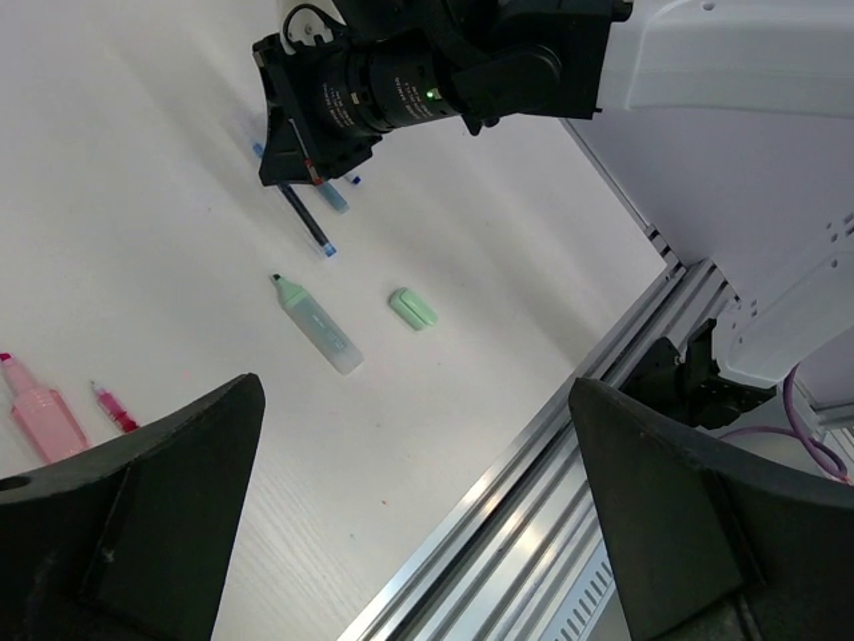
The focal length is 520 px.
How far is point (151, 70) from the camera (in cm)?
45.1
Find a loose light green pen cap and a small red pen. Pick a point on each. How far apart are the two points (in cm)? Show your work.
Loose light green pen cap: pixel (412, 310), depth ≈ 47.9 cm
Small red pen: pixel (114, 407), depth ≈ 35.0 cm
Difference across the image ≈ 21.1 cm
Depth difference = 47.9 − 35.0 = 12.9 cm
Straight-line distance = √(difference across the image² + depth difference²) = √(21.1² + 12.9²) = 24.7 cm
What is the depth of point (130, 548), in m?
0.085
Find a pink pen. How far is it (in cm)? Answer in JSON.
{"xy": [42, 414], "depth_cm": 32.5}
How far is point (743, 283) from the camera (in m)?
0.771
